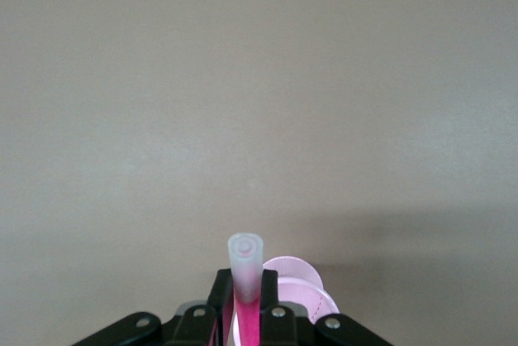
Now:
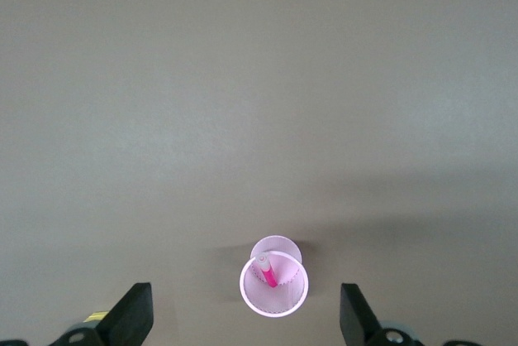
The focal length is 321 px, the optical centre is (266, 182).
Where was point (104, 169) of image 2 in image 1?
[50, 155]
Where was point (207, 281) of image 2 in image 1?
hidden
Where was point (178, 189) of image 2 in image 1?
[152, 186]
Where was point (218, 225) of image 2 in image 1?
[205, 239]
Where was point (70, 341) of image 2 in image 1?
on the gripper
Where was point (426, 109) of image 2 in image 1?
[502, 84]
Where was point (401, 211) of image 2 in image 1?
[468, 226]
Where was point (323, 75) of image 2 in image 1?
[358, 35]
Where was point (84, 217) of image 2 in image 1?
[17, 221]
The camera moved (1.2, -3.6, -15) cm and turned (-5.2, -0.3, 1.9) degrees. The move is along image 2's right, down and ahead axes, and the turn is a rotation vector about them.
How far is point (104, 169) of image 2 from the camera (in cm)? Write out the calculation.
Same point in image 1: (50, 155)
Lens distortion: small
Corrected for the turn = (50, 155) rotated by (5.2, 0.3, -1.9) degrees = (49, 133)
Parallax in x = 49 − 104 = -55 px
Pixels from centre = 49 − 266 = -217 px
Depth = (focal length × move right − pixels from centre × move ahead) ÷ parallax = (321 × 1.2 − (-217) × (-15)) ÷ (-55) = (385.2 − 3255) ÷ (-55) = -2869.8 ÷ (-55) = 52.2 cm
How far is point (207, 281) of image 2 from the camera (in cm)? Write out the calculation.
Same point in image 1: hidden, so can't triangulate
Estimated depth ≈ 52.5 cm
